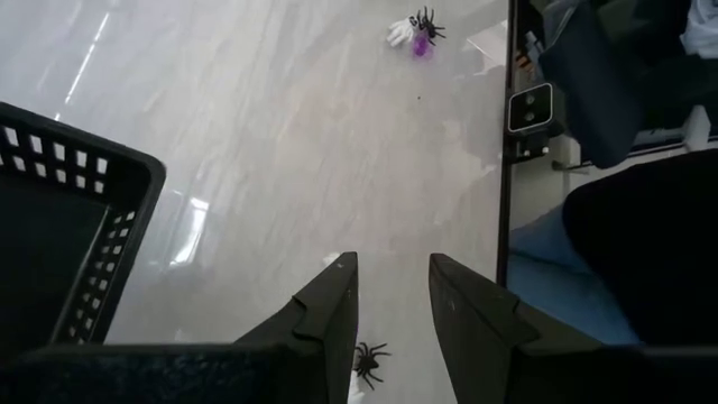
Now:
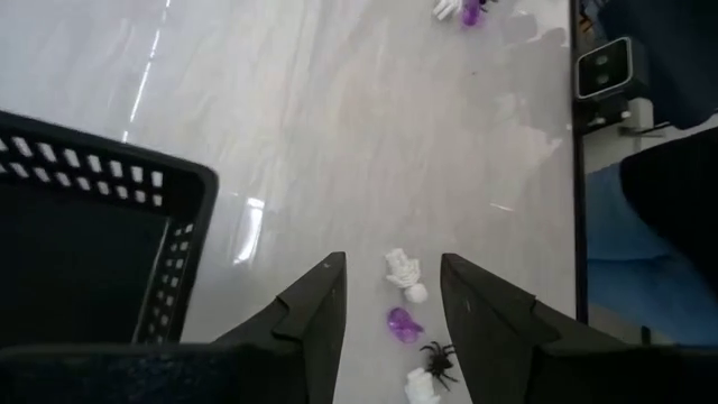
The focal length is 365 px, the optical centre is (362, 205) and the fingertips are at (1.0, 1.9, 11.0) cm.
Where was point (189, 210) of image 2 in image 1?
[132, 199]
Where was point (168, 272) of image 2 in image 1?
[103, 259]
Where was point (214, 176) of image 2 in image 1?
[163, 169]
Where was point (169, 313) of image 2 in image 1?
[96, 313]
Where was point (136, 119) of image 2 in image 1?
[72, 101]
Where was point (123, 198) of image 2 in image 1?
[62, 182]
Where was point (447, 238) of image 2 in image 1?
[383, 249]
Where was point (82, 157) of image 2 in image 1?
[22, 137]
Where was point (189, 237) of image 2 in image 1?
[129, 225]
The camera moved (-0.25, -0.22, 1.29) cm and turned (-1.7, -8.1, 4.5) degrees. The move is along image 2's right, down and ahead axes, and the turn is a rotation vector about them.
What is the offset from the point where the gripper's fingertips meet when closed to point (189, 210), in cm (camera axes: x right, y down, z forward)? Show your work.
Same point in image 1: (132, 199)
Lens distortion: small
Without the rotation = (132, 199) rotated by (1.7, 8.1, -4.5) degrees = (198, 204)
Shift in x = 198 − 189 = 9 px, too small to triangulate
Depth ≈ 14.8 cm
Right of the camera = (x − centre x) × depth / focal length = (189 − 362) × 14.8 / 365 = -7.0 cm
Down from the camera = (y − centre y) × depth / focal length = (210 − 205) × 14.8 / 365 = 0.2 cm
From the fingertips = (right, down, depth) − fingertips = (-7.0, 0.2, 14.8) − (1.0, 1.9, 11.0) = (-8.0, -1.7, 3.8) cm
Between the fingers? no
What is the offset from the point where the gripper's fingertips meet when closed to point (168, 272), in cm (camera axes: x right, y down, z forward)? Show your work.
Same point in image 1: (103, 259)
Lens distortion: small, but the point shifts too little to triangulate reliably
Depth ≈ 15.0 cm
Right of the camera = (x − centre x) × depth / focal length = (168 − 362) × 15.0 / 365 = -8.0 cm
Down from the camera = (y − centre y) × depth / focal length = (272 − 205) × 15.0 / 365 = 2.8 cm
From the fingertips = (right, down, depth) − fingertips = (-8.0, 2.8, 15.0) − (1.0, 1.9, 11.0) = (-9.0, 0.9, 4.0) cm
Between the fingers? no
